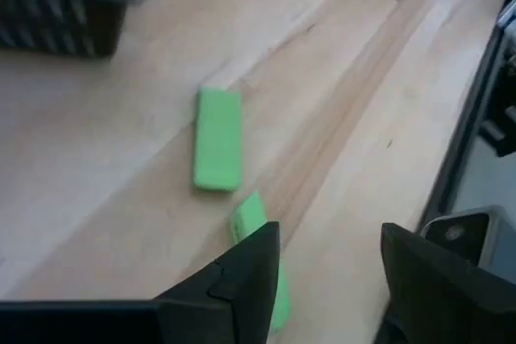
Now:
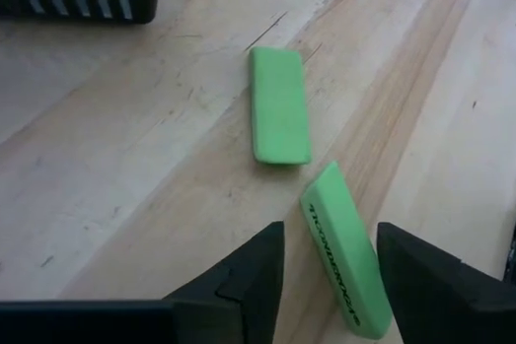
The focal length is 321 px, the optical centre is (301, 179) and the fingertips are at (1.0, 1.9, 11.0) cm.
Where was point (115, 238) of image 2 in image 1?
[64, 244]
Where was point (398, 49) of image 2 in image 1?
[329, 94]
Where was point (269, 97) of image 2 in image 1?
[210, 132]
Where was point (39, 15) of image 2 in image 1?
[11, 47]
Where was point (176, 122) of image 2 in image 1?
[126, 147]
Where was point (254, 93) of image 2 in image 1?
[197, 127]
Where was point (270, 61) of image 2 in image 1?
[214, 101]
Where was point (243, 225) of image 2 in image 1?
[177, 238]
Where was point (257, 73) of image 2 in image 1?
[201, 110]
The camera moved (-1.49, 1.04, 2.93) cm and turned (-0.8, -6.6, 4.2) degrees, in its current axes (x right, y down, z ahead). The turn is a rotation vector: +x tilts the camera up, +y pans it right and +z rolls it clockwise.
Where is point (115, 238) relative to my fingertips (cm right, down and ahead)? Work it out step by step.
Match in image 1: (64, 244)
Lens distortion: small, but the point shifts too little to triangulate reliably
Estimated depth ~ 10.3 cm
Right of the camera = (x - centre x) * depth / focal length = (115 - 301) * 10.3 / 321 = -6.0 cm
Down from the camera = (y - centre y) * depth / focal length = (238 - 179) * 10.3 / 321 = 1.9 cm
From the fingertips = (right, down, depth) - fingertips = (-6.0, 1.9, 10.3) - (1.0, 1.9, 11.0) = (-7.0, 0.0, -0.7) cm
Between the fingers? no
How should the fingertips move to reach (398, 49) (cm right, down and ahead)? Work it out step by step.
Match in image 1: (329, 94)
Lens distortion: small
Corrected for the turn = (329, 94) rotated by (0.8, 6.6, -4.2) degrees = (360, 85)
Parallax in x = 360 - 398 = -38 px
Pixels from centre = 360 - 301 = 59 px
Depth = (focal length * move right - pixels from centre * move ahead) / parallax = (321 * (-1.49) - 59 * 2.93) / (-38) = (-478.29 - 172.87) / (-38) = -651.16 / (-38) = 17.1 cm
Right of the camera = (x - centre x) * depth / focal length = (398 - 301) * 17.1 / 321 = 5.2 cm
Down from the camera = (y - centre y) * depth / focal length = (49 - 179) * 17.1 / 321 = -6.9 cm
From the fingertips = (right, down, depth) - fingertips = (5.2, -6.9, 17.1) - (1.0, 1.9, 11.0) = (4.2, -8.8, 6.1) cm
Between the fingers? no
